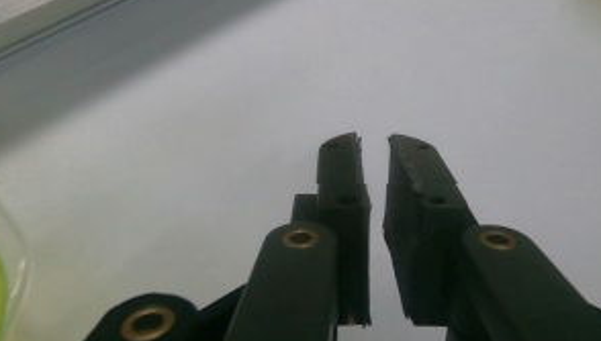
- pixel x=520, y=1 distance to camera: 22.6 centimetres
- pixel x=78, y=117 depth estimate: 18.0 centimetres
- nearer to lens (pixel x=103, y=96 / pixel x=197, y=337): pixel x=197, y=337
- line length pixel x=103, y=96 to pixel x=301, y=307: 15.4 centimetres
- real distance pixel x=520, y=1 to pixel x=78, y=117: 21.8 centimetres
